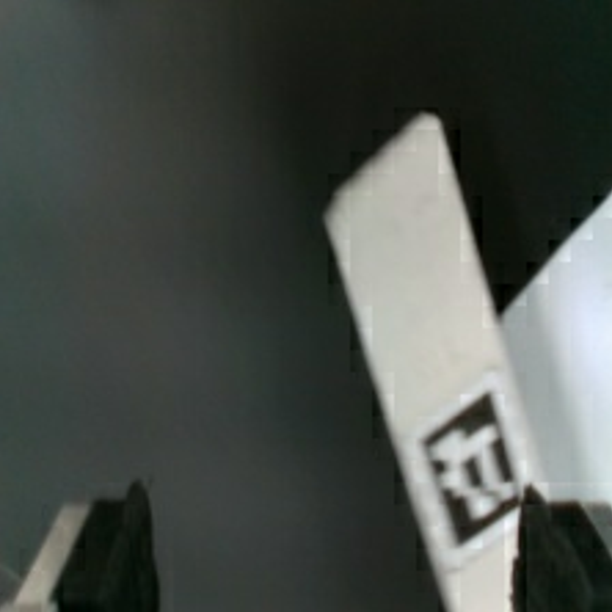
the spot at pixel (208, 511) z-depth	165 millimetres
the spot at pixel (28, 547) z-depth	182 millimetres
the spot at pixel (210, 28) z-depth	138 millimetres
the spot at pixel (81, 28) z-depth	145 millimetres
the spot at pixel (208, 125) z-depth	143 millimetres
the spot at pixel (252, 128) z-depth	141 millimetres
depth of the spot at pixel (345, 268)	111 millimetres
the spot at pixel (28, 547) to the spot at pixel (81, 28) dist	121 millimetres
